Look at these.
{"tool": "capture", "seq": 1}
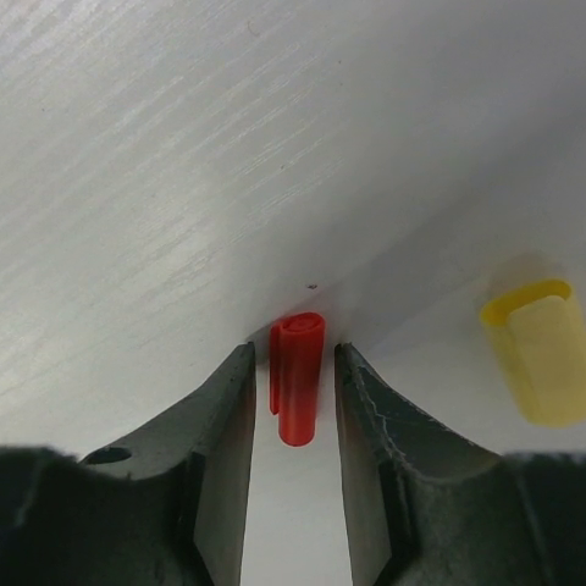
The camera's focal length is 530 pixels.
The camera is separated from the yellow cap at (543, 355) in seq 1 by 13 cm.
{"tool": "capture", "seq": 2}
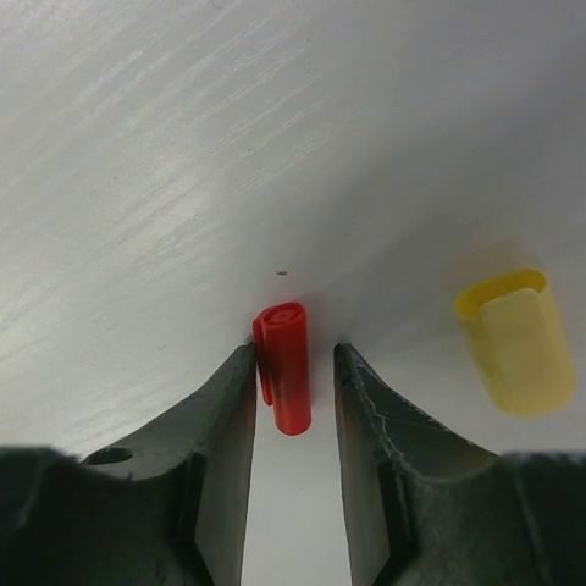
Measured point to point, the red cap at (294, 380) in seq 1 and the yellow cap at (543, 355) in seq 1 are 6 cm apart.
